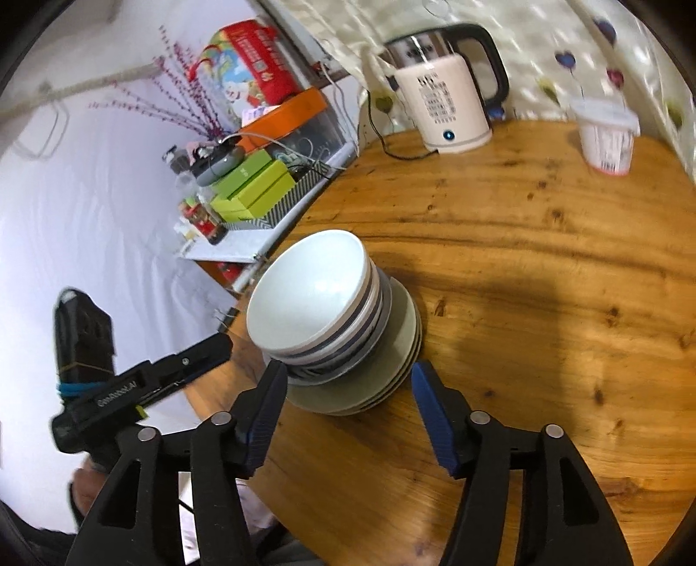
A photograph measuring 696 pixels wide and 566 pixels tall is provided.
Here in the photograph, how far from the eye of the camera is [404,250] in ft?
1.046

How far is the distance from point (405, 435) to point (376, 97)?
28.55 inches

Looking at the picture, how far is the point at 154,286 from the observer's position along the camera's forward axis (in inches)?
37.00

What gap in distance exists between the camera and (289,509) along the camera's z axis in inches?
7.29

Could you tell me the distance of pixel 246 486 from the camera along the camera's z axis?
219mm

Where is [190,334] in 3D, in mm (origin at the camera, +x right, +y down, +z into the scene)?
(-744, 181, 1101)

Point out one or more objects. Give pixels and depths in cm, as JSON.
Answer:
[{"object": "plates", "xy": [348, 396], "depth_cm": 19.8}]

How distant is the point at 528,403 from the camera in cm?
15.5

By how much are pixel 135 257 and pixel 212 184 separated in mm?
613

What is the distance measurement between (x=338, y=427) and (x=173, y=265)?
3.657 feet

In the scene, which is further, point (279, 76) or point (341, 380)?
point (279, 76)

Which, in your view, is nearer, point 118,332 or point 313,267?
point 313,267

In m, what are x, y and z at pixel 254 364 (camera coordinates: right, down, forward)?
(-0.122, 0.090, 0.329)

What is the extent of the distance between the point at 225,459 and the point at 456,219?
13.08 inches

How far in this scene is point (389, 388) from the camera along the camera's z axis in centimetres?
19.7

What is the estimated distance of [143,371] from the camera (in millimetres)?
124

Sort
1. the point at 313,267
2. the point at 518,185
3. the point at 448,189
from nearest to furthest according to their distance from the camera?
1. the point at 313,267
2. the point at 518,185
3. the point at 448,189

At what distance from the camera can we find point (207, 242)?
82.6 centimetres
